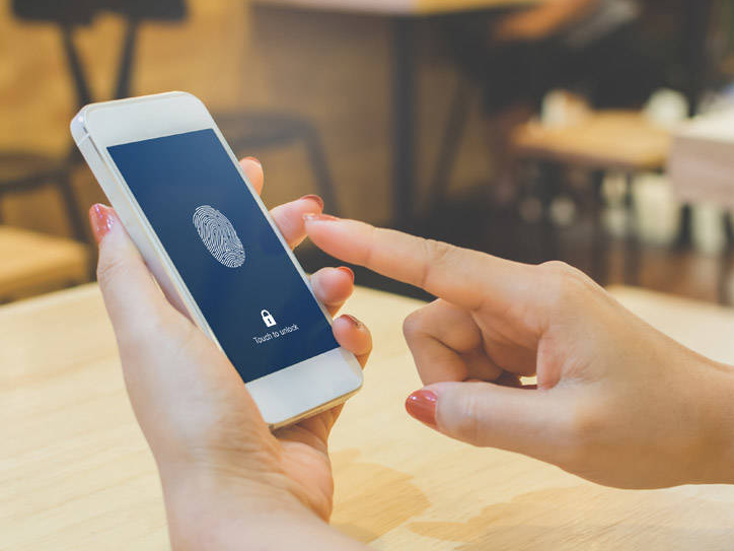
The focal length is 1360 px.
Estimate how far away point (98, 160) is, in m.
0.438
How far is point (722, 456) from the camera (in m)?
0.403
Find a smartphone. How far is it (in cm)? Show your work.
Location: (217, 251)
Endpoints: (114, 101), (326, 406)
Size in the image = √((326 − 114)² + (406 − 101)²) = 371 px
Physical size ≈ 12.0 cm
Depth = focal length × physical size / size in the image = 1360 × 12.0 / 371 = 44.0 cm
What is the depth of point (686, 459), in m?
0.395
